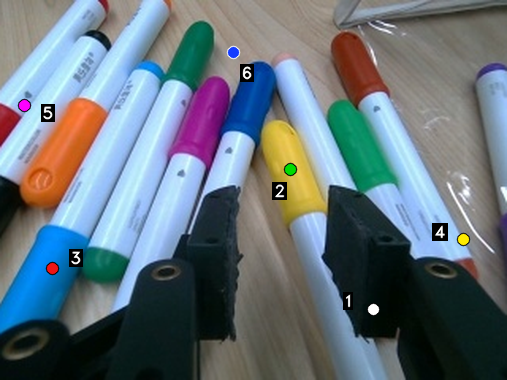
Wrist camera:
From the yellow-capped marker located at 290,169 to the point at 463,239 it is 3 in.
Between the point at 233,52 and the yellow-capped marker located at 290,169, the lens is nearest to the yellow-capped marker located at 290,169.
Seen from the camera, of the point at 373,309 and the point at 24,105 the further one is the point at 24,105.
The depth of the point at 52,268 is 4 in.
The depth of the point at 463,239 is 5 in.
